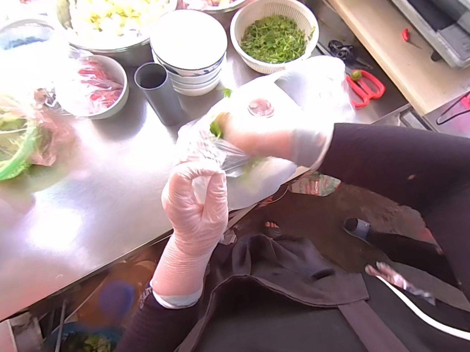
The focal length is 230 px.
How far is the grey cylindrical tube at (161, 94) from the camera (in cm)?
47.8
